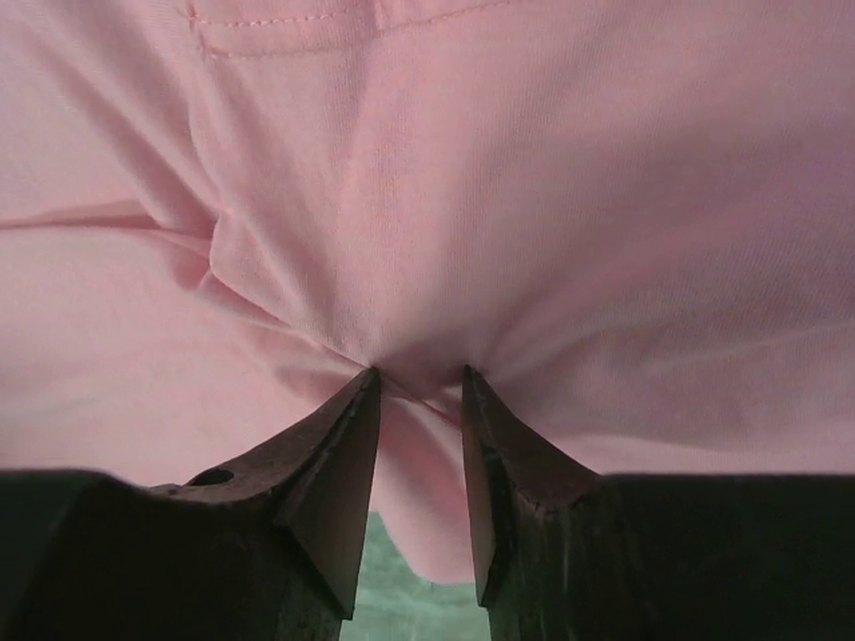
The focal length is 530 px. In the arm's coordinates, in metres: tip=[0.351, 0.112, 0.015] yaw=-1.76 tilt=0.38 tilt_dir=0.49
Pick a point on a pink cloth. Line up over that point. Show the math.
Pink cloth: at (585, 199)
Spot straight below the gripper: (419, 382)
Error right in the image ≈ 0.038 m
Error up in the image ≈ 0.056 m
Image right, in the arm's axes = (cos(yaw), sin(yaw)) = (cos(-1.76), sin(-1.76)) = (-0.188, -0.982)
Image up, in the arm's axes = (-sin(yaw), cos(yaw)) = (0.982, -0.188)
Move = error right × image right + error up × image up = 0.038 × (-0.188, -0.982) + 0.056 × (0.982, -0.188) = (0.048, -0.048) m
Goal = tip + move = (0.351, 0.112) + (0.048, -0.048) = (0.399, 0.064) m
Distance to move = √(0.048² + (-0.048)²) = 0.068 m
Lined up already (within 0.02 m)? 0.068 ≥ 0.02, so no
